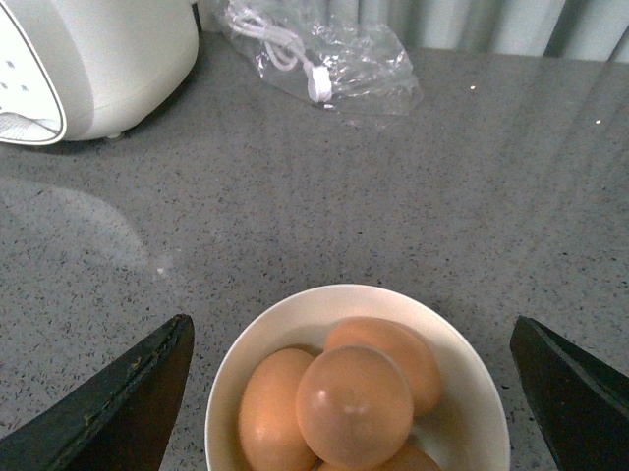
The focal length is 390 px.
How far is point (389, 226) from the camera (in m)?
0.280
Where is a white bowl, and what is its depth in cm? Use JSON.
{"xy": [464, 434], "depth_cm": 16.6}
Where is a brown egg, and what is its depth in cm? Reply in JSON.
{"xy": [380, 334], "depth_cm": 17.9}
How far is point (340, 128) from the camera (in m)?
0.357
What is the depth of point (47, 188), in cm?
30.8
